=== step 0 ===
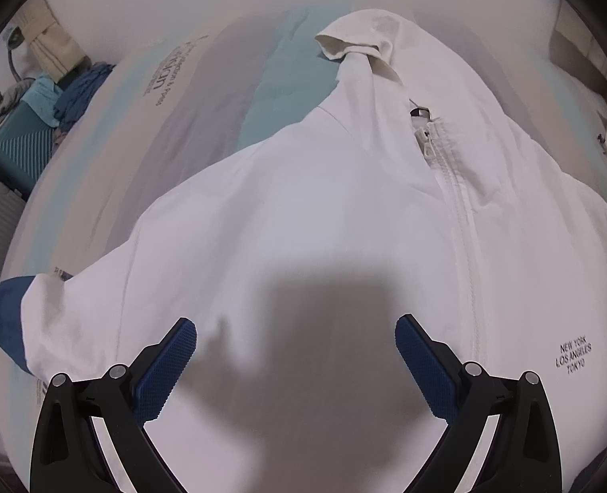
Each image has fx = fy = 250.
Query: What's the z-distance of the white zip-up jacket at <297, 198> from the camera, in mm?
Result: 164
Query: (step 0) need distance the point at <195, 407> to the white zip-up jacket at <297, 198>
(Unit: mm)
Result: 153
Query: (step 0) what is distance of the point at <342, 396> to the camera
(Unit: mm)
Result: 117
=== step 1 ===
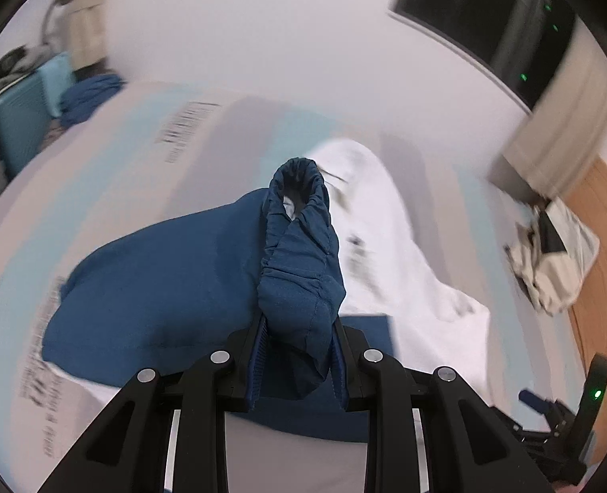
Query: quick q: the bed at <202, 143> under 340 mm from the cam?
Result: nope
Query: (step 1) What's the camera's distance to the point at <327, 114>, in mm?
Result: 694
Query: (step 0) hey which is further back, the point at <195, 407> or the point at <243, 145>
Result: point at <243, 145>
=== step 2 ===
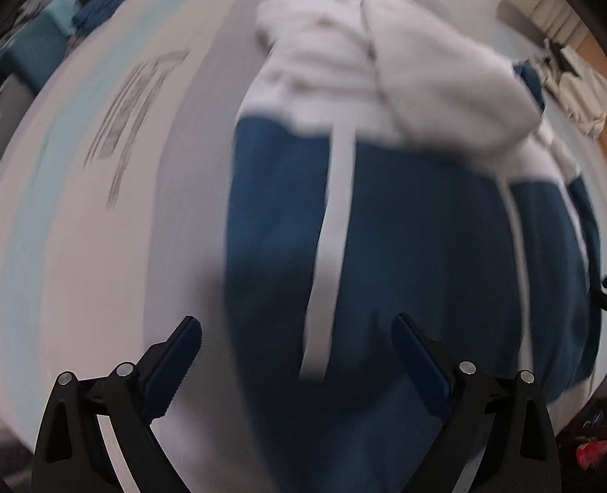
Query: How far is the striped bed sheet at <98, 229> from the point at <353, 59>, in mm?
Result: 272
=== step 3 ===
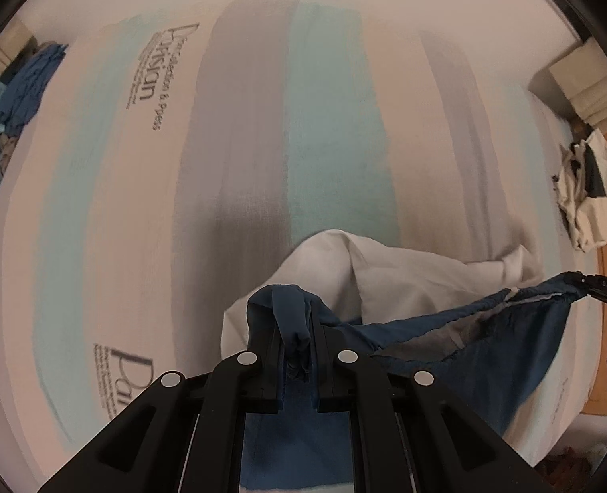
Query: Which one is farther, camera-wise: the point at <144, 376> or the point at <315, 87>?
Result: point at <315, 87>
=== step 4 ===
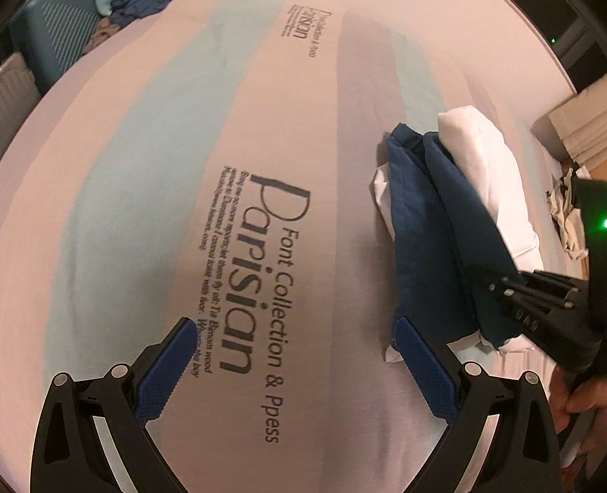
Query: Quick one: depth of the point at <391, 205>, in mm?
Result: 266
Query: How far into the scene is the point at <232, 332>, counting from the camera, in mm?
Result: 187
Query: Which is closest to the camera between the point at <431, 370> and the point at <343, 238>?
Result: point at <431, 370>
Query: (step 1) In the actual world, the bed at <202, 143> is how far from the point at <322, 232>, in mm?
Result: 489
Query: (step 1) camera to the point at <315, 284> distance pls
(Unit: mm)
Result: 104
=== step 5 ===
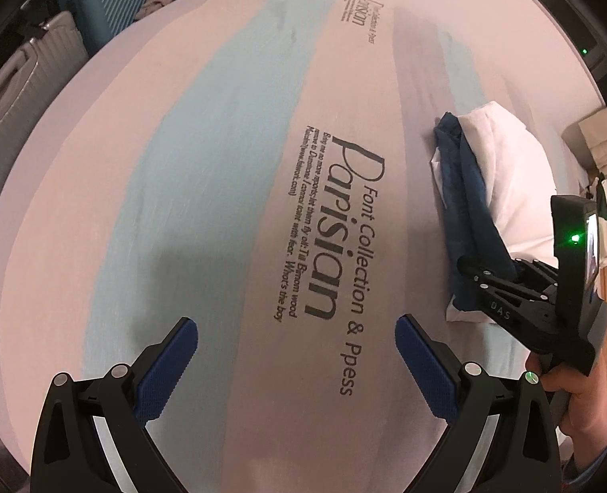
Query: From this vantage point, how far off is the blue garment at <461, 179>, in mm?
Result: 268
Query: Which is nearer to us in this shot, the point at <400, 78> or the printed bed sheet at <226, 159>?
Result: printed bed sheet at <226, 159>
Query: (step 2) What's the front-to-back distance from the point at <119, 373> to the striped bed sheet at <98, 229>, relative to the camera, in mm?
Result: 85
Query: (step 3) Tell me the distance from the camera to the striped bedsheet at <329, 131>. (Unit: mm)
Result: 298
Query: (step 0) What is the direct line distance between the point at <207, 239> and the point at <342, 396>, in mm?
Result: 129
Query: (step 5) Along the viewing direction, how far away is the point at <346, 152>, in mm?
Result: 243
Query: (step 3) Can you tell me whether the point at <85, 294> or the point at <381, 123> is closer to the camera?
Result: point at <85, 294>
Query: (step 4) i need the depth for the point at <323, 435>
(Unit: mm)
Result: 172
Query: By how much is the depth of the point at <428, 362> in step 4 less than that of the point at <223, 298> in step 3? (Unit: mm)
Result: 172
